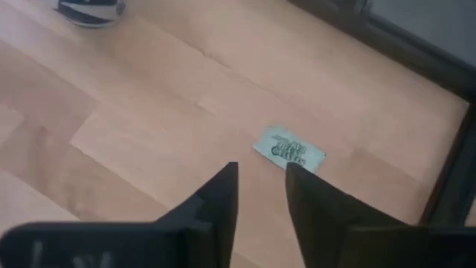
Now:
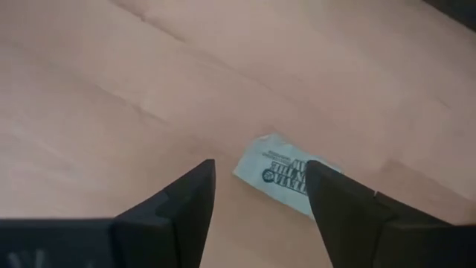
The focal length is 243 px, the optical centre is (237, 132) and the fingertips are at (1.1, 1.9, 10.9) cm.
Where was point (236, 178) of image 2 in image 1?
[255, 151]
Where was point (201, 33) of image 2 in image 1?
[239, 63]
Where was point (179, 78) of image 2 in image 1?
[223, 89]
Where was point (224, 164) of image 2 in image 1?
[248, 141]
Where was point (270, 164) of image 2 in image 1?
[276, 143]
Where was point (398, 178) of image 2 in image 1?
[363, 160]
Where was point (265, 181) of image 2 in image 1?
[273, 154]
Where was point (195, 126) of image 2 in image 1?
[232, 118]
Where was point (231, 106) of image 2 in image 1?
[254, 106]
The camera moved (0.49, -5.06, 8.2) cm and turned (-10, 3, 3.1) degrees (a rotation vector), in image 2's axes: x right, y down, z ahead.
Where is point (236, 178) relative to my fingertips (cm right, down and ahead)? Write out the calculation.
In image 1: (255, 151)
Lens distortion: small
With the camera's turn undone = (255, 151) rotated by (10, -3, -3.1) degrees = (242, 108)
Shift in y = 108 − 178 = -70 px
Pixels from centre = 108 − 132 = -24 px
Depth = (focal length × move down − pixels from centre × move ahead) ÷ shift = (243 × (-5.06) − (-24) × 8.2) ÷ (-70) = (-1229.58 − (-196.8)) ÷ (-70) = -1032.78 ÷ (-70) = 14.8 cm
Right of the camera = (x − centre x) × depth ÷ focal length = (236 − 237) × 14.8 ÷ 243 = -0.1 cm
Down from the camera = (y − centre y) × depth ÷ focal length = (178 − 132) × 14.8 ÷ 243 = 2.8 cm
From the fingertips = (right, down, depth) − fingertips = (-0.1, 2.8, 14.8) − (1.1, 1.9, 10.9) = (-1.2, 0.9, 3.9) cm
Between the fingers? no
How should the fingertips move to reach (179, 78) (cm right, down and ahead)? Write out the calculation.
In image 1: (223, 89)
Lens distortion: small
With the camera's turn undone = (223, 89) rotated by (10, -3, -3.1) degrees = (206, 44)
Shift in y = 44 − 78 = -34 px
Pixels from centre = 44 − 132 = -88 px
Depth = (focal length × move down − pixels from centre × move ahead) ÷ shift = (243 × (-5.06) − (-88) × 8.2) ÷ (-34) = (-1229.58 − (-721.6)) ÷ (-34) = -507.98 ÷ (-34) = 14.9 cm
Right of the camera = (x − centre x) × depth ÷ focal length = (179 − 237) × 14.9 ÷ 243 = -3.6 cm
Down from the camera = (y − centre y) × depth ÷ focal length = (78 − 132) × 14.9 ÷ 243 = -3.3 cm
From the fingertips = (right, down, depth) − fingertips = (-3.6, -3.3, 14.9) − (1.1, 1.9, 10.9) = (-4.7, -5.2, 4.0) cm
Between the fingers? no
